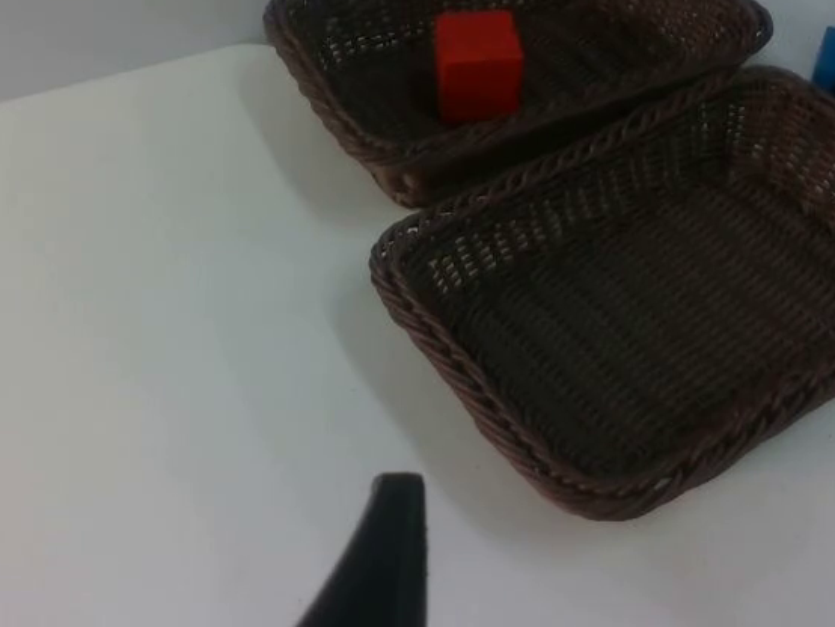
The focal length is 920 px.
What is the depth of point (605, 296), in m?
0.51
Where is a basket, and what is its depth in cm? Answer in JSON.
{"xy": [642, 302], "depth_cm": 50.9}
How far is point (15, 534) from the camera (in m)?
0.45
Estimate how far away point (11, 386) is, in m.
0.50
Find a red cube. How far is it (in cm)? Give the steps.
Position in the image: (478, 42)
Opposite edges: (438, 68), (522, 65)
Span in the image = √((522 - 438)² + (68 - 65)²) = 84 px
Actual span ≈ 5.2 cm
Distance = focal length · actual span / span in the image = 920 · 5.2 / 84 = 57.0 cm
